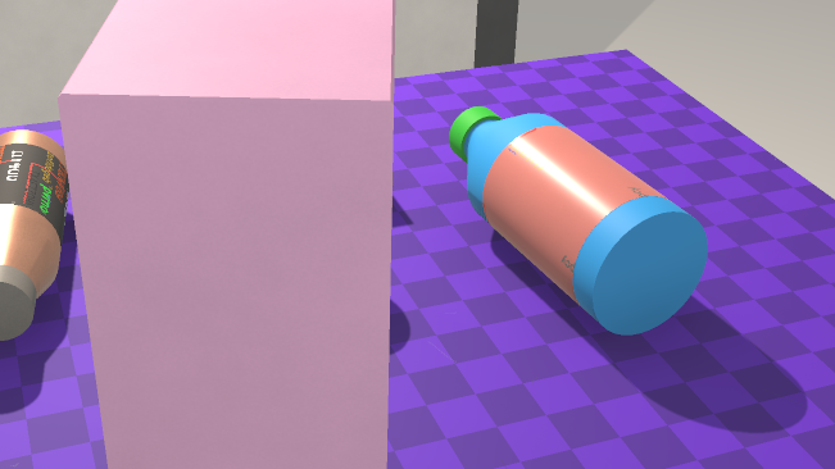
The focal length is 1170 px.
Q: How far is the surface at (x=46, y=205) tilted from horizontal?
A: About 51°
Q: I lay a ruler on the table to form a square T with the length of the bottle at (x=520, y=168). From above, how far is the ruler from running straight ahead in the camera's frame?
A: About 62°
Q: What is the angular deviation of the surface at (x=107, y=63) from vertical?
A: About 90°
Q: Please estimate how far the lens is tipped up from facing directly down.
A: About 59°
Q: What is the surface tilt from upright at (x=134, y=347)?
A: About 0°
